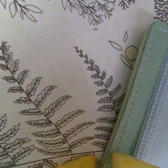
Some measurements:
Distance of the card holder at <137, 109> from the lens in mm? Return JSON.
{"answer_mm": 89}
Report the depth value at point <158, 165>. I need it in mm. Return JSON.
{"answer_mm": 93}
please estimate depth for point <19, 12>
I need it in mm. Return JSON.
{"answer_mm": 73}
